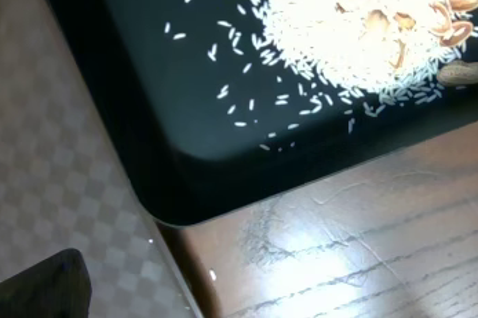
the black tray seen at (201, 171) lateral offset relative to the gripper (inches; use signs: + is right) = -2.4
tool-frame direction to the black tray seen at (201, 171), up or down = down
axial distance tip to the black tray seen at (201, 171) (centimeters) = 15.9
